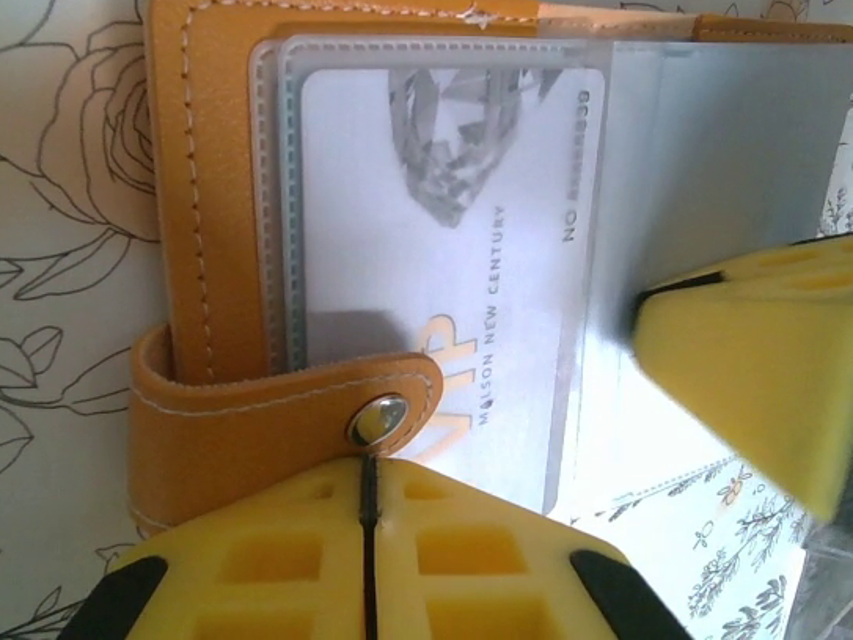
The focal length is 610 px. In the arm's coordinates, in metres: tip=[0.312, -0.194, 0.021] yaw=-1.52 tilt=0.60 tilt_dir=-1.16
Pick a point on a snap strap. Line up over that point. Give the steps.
Snap strap: at (272, 412)
Where the gripper would land: (339, 462)
Gap right in the image ≈ -0.017 m
Gap up in the image ≈ 0.020 m
Image right, in the arm's axes = (cos(yaw), sin(yaw)) = (cos(-1.52), sin(-1.52)) = (0.051, -0.999)
Image up, in the arm's axes = (-sin(yaw), cos(yaw)) = (0.999, 0.051)
Move = gap right · image right + gap up · image up = -0.017 · (0.051, -0.999) + 0.020 · (0.999, 0.051) = (0.019, 0.018) m
New position = tip + move = (0.312, -0.194) + (0.019, 0.018) = (0.331, -0.176) m
Distance to move = √(0.019² + 0.018²) = 0.026 m
Already lined up (within 0.02 m)? 0.026 ≥ 0.02, so no
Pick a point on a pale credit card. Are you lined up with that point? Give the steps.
Pale credit card: at (461, 247)
Where the gripper would land: (339, 462)
Gap right in the image ≈ 0.017 m
Gap up in the image ≈ 0.036 m
Image right, in the arm's axes = (cos(yaw), sin(yaw)) = (cos(-1.52), sin(-1.52)) = (0.051, -0.999)
Image up, in the arm's axes = (-sin(yaw), cos(yaw)) = (0.999, 0.051)
Move = gap right · image right + gap up · image up = 0.017 · (0.051, -0.999) + 0.036 · (0.999, 0.051) = (0.037, -0.015) m
New position = tip + move = (0.312, -0.194) + (0.037, -0.015) = (0.349, -0.209) m
Distance to move = √(0.037² + (-0.015)²) = 0.040 m
Lined up (within 0.02 m)? 0.040 ≥ 0.02, so no
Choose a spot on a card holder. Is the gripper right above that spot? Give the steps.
Card holder: at (212, 169)
Where the gripper would land: (339, 462)
Gap right in the image ≈ -0.020 m
Gap up in the image ≈ 0.050 m
Image right, in the arm's axes = (cos(yaw), sin(yaw)) = (cos(-1.52), sin(-1.52)) = (0.051, -0.999)
Image up, in the arm's axes = (-sin(yaw), cos(yaw)) = (0.999, 0.051)
Move = gap right · image right + gap up · image up = -0.020 · (0.051, -0.999) + 0.050 · (0.999, 0.051) = (0.049, 0.023) m
New position = tip + move = (0.312, -0.194) + (0.049, 0.023) = (0.361, -0.171) m
Distance to move = √(0.049² + 0.023²) = 0.054 m
Lined up (within 0.02 m)? 0.054 ≥ 0.02, so no
